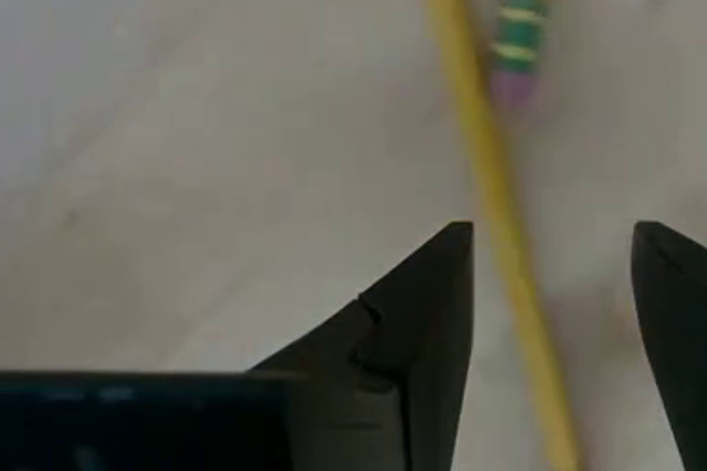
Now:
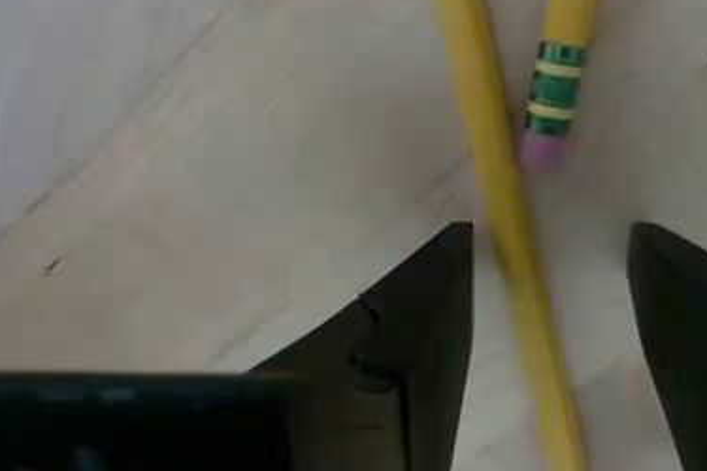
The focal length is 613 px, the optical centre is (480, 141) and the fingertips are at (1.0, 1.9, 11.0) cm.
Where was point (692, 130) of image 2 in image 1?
[636, 68]
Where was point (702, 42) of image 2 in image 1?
out of view
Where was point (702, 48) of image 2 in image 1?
out of view
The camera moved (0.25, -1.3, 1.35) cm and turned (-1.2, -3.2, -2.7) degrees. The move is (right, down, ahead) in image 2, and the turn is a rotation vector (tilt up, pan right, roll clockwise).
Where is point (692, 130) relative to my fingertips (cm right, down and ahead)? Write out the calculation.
In image 1: (636, 68)
Lens distortion: small
With the camera's turn undone = (636, 68) rotated by (1.2, 3.2, 2.7) degrees = (677, 62)
Parallax in y = 62 - 130 = -68 px
Pixels from centre = 62 - 141 = -79 px
Depth = (focal length × move down - pixels from centre × move ahead) / parallax = (613 × (-1.3) - (-79) × 1.35) / (-68) = (-796.9 - (-106.65)) / (-68) = -690.25 / (-68) = 10.2 cm
Right of the camera = (x - centre x) × depth / focal length = (692 - 480) × 10.2 / 613 = 3.5 cm
Down from the camera = (y - centre y) × depth / focal length = (130 - 141) × 10.2 / 613 = -0.2 cm
From the fingertips = (right, down, depth) - fingertips = (3.5, -0.2, 10.2) - (1.0, 1.9, 11.0) = (2.5, -2.1, -0.8) cm
Would closing now pinch that exact spot? no
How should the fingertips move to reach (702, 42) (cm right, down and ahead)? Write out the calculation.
In image 1: out of view, so can't triangulate
Depth ≈ 9.4 cm
Right of the camera = (x - centre x) × depth / focal length = (702 - 480) × 9.4 / 613 = 3.4 cm
Down from the camera = (y - centre y) × depth / focal length = (42 - 141) × 9.4 / 613 = -1.5 cm
From the fingertips = (right, down, depth) - fingertips = (3.4, -1.5, 9.4) - (1.0, 1.9, 11.0) = (2.4, -3.4, -1.6) cm
Would closing now pinch that exact spot? no
